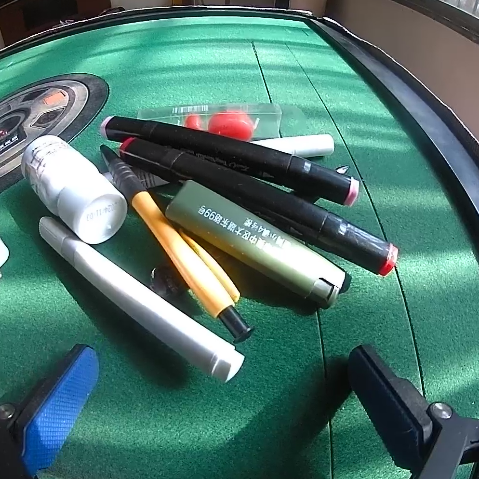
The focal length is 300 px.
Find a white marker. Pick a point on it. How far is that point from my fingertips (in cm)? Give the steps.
Where the fingertips would meet: at (226, 341), depth ≈ 12.9 cm
White marker: at (205, 349), depth ≈ 9.3 cm
Forward = object depth - fingertip depth = 9.3 - 12.9 = -3.6 cm
Right of the fingertips ≈ -0.7 cm
Down from the fingertips ≈ -0.8 cm
Straight-line distance = √(forward² + right² + down²) = √((-3.6)² + (-0.7)² + (-0.8)²) = 3.8 cm
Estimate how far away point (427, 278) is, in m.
0.13
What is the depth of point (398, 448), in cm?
6.3
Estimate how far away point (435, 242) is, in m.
0.15
